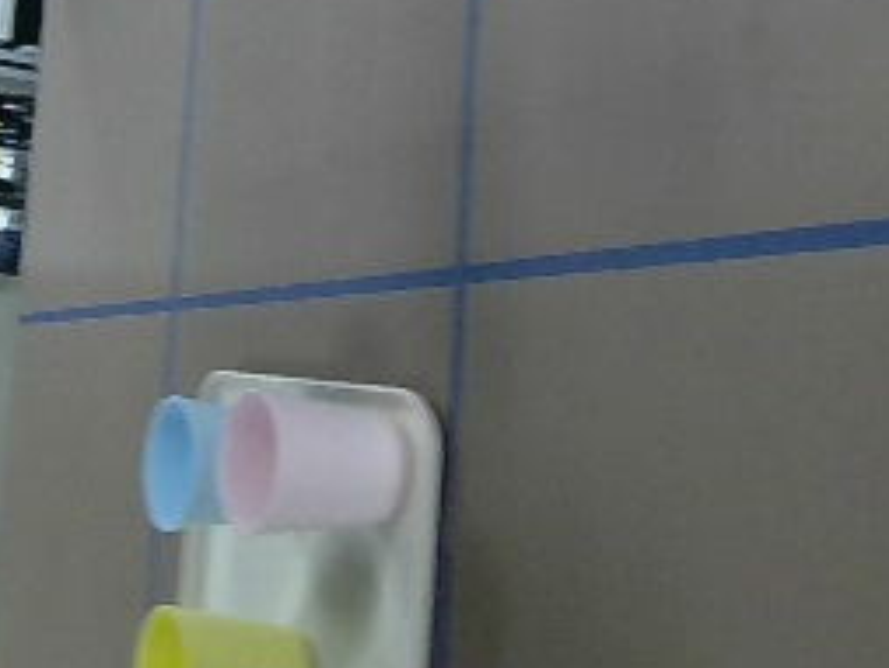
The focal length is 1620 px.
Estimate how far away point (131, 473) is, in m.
1.22
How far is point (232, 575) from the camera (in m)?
1.04
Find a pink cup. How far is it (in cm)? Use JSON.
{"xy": [306, 466], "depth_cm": 81.9}
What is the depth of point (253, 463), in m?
0.87
